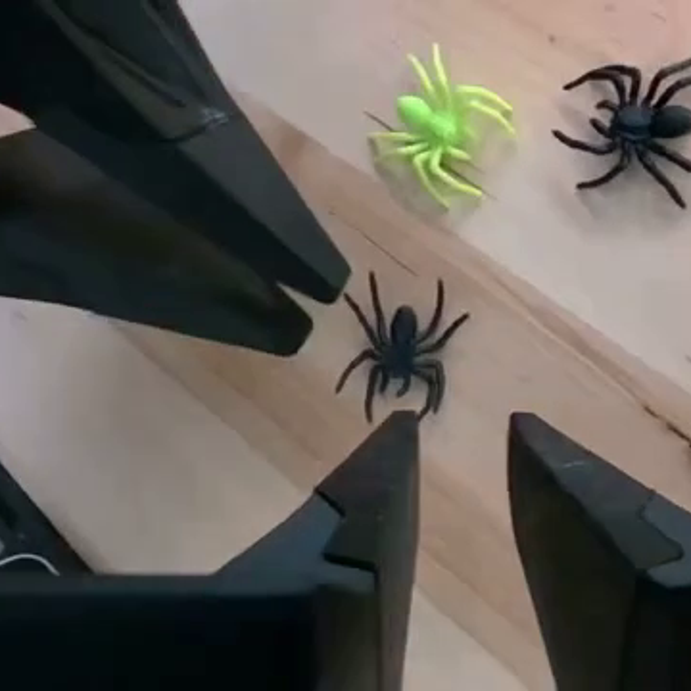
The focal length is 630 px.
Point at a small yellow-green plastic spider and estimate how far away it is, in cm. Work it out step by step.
Position in the image: (434, 137)
Opposite edges: (412, 166), (475, 86)
Size in the image = sqrt((475 - 412)^2 + (166 - 86)^2) = 102 px
Actual size ≈ 2.1 cm
Distance from the camera = focal length * actual size / size in the image = 630 * 2.1 / 102 = 13.0 cm
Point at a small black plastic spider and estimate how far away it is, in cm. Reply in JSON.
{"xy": [396, 348], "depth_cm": 14.3}
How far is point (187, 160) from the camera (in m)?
0.095
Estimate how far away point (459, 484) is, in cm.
13.7
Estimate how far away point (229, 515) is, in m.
0.162
